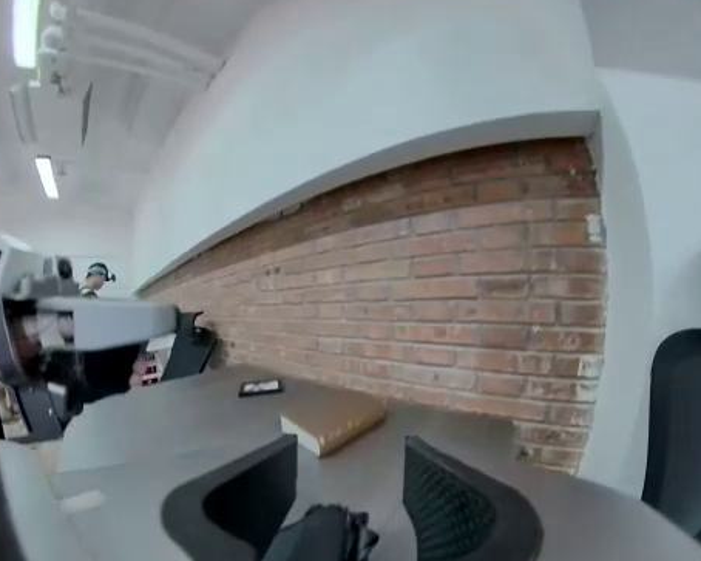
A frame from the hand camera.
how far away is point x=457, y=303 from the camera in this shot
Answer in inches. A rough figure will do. 22 in
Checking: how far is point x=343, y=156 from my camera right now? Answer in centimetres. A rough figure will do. 61 cm
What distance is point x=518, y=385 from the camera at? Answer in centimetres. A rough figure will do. 44 cm
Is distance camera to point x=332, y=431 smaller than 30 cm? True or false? False
